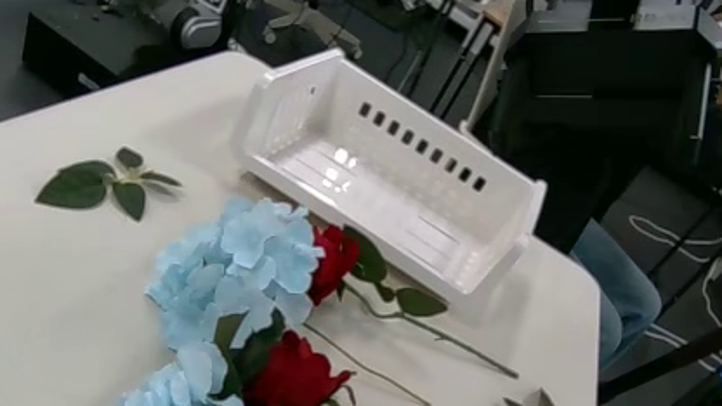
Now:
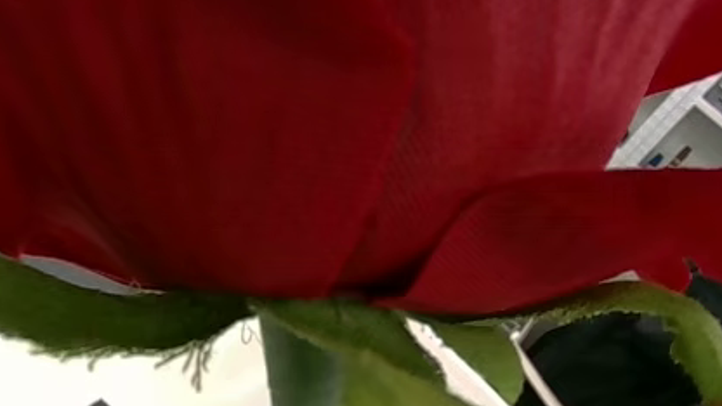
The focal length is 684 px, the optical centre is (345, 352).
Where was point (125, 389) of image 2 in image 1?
[139, 139]
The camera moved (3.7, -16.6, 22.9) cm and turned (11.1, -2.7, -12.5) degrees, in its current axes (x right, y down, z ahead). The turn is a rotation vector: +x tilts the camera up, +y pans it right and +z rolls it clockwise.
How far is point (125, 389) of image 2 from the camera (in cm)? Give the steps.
Match in image 1: (139, 139)
Lens distortion: small
Without the rotation = (139, 139) rotated by (-11.1, 2.7, 12.5) degrees = (216, 245)
Parallax in y = 245 − 389 = -144 px
Pixels from centre = 245 − 352 = -107 px
Depth = (focal length × move down − pixels from centre × move ahead) ÷ parallax = (684 × (-16.6) − (-107) × 22.9) ÷ (-144) = (-11354.4 − (-2450.3)) ÷ (-144) = -8904.1 ÷ (-144) = 61.8 cm
